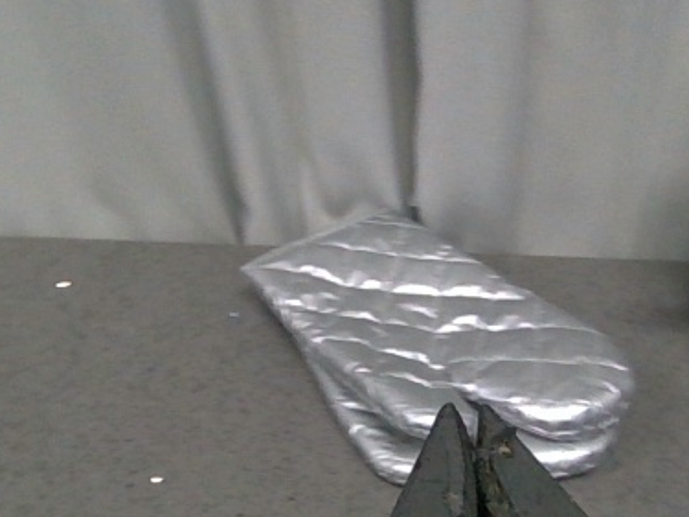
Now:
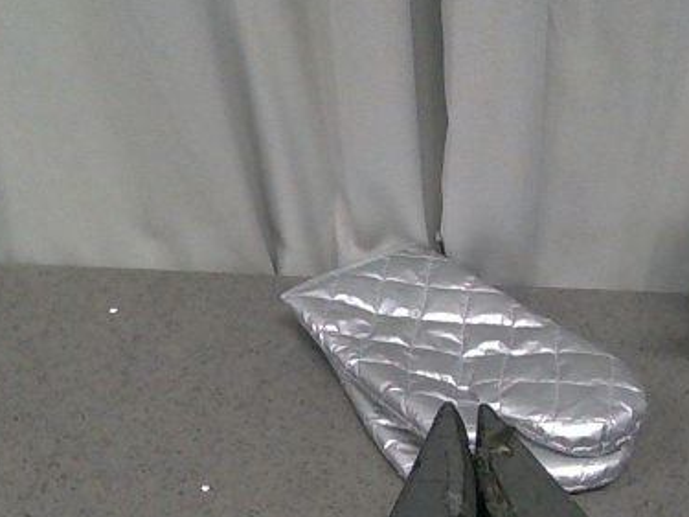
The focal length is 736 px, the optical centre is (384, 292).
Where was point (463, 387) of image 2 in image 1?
[437, 366]
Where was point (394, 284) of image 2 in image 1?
[364, 254]
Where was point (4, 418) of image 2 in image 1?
out of view
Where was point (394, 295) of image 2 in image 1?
[363, 266]
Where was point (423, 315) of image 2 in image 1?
[394, 287]
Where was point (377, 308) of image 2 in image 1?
[345, 280]
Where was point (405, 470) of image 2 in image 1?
[373, 458]
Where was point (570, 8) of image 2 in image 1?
out of view
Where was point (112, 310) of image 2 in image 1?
[62, 284]
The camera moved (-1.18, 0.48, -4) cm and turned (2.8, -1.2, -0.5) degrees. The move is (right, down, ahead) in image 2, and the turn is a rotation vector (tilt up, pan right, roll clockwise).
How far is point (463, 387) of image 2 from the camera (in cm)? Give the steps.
Match in image 1: (437, 366)
Lens distortion: small
With the camera's turn undone = (437, 366) rotated by (-2.8, 1.2, 0.5) degrees = (452, 403)
Disparity in y = 403 - 387 = 16 px
Pixels from centre = 403 - 292 = 111 px
Depth = (focal length · move down - pixels from centre · move ahead) / disparity = (736 · 0.48 - 111 · (-4)) / 16 = (353.28 - (-444)) / 16 = 797.28 / 16 = 49.8 cm
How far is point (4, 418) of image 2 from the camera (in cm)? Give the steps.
Match in image 1: out of view, so can't triangulate
Depth by eye ≈ 51.2 cm
